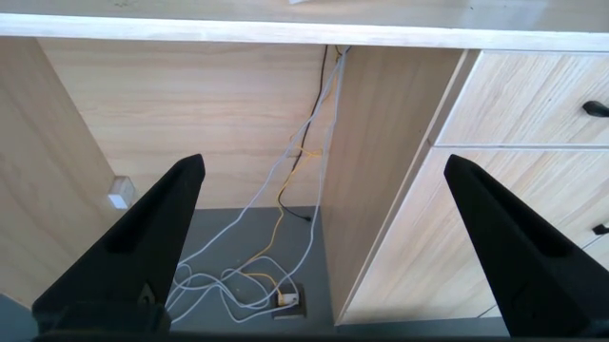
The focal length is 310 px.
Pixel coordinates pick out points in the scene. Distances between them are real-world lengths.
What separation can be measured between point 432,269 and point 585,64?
18.29 inches

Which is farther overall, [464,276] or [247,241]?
[247,241]

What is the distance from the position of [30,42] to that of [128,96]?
0.231 meters

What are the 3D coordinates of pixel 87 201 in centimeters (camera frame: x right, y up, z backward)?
(-65.9, -6.9, -96.7)

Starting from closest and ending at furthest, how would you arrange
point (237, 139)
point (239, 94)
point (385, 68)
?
point (385, 68)
point (239, 94)
point (237, 139)

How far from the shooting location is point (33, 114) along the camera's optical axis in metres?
0.764

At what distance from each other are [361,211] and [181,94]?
0.609m

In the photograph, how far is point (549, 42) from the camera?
0.901 feet

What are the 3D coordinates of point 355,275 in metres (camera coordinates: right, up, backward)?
(0.127, -0.235, -0.766)

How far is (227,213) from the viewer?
1305 millimetres

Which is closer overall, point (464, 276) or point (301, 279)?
point (464, 276)

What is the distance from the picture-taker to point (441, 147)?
0.377m

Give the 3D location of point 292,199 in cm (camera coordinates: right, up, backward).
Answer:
(-4.2, -8.2, -128.9)

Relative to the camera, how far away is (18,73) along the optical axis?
72.4 cm

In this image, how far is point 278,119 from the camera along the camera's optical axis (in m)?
0.988

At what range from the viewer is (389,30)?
0.259 m

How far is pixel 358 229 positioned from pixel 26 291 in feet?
2.678

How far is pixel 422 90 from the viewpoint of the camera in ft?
1.339

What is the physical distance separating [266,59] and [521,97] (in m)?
0.653

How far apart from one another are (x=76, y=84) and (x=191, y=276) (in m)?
0.710

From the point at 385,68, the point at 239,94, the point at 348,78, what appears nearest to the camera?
the point at 385,68

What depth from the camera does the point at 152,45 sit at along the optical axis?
801 millimetres

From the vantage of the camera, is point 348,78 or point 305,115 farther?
point 305,115
